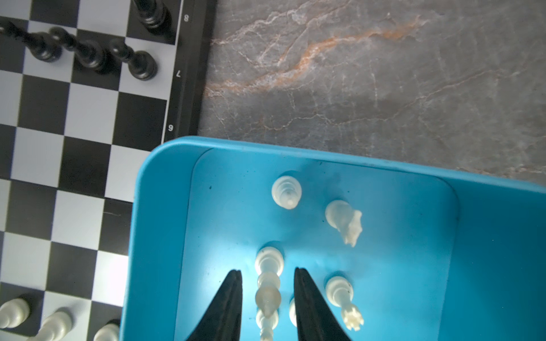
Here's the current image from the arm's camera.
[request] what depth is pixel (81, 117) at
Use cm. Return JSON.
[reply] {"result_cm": 12.1}
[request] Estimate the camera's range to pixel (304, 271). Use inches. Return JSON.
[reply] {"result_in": 3.5}
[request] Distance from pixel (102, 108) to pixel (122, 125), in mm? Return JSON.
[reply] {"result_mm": 16}
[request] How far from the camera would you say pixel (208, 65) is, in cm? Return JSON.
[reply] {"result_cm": 13.4}
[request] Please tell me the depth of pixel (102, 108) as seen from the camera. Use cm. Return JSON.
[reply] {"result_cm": 12.0}
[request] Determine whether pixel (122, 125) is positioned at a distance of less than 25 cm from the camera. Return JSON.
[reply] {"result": true}
